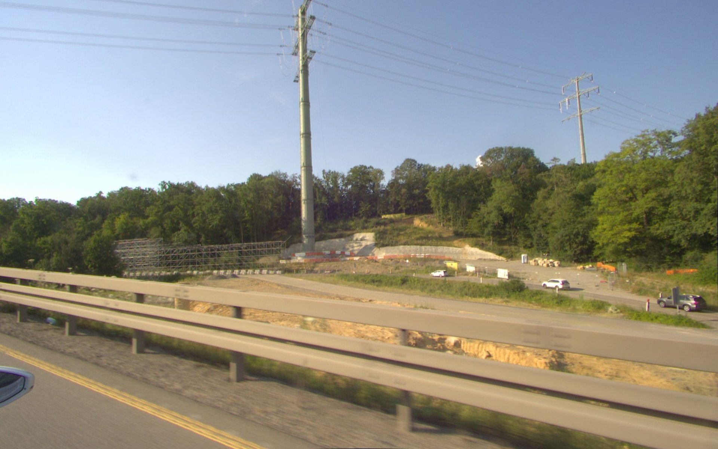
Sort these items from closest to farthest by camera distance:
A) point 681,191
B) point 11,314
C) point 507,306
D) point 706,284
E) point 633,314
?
point 11,314
point 633,314
point 507,306
point 706,284
point 681,191

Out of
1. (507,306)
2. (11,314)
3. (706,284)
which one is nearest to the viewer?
(11,314)

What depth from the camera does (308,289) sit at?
6707 centimetres

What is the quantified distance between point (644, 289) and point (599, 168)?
25.1 meters

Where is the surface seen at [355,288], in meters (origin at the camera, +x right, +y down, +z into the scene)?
(-0.64, 9.84, 65.67)

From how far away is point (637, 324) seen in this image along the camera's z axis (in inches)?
1398

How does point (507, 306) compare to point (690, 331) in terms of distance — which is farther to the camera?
point (507, 306)

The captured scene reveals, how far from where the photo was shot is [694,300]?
40.3m

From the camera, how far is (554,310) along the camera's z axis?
4388cm

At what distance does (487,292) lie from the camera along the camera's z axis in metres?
64.7

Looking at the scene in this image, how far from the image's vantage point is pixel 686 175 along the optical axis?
2104 inches

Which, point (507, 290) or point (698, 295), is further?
point (507, 290)

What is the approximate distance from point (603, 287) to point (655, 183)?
18.8 m

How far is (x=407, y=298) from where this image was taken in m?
53.5

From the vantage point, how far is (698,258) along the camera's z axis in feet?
198

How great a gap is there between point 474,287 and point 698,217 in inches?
1459

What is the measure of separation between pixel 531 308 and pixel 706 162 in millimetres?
34864

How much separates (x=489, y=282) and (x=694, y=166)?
3619 centimetres

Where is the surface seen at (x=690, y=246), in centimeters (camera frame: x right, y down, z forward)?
(5407, 227, 6003)

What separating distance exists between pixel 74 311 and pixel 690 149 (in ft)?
248

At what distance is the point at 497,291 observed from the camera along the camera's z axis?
206ft

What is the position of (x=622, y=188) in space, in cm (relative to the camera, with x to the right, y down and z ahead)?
(4538, -710, 6323)

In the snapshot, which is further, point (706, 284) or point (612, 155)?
point (612, 155)
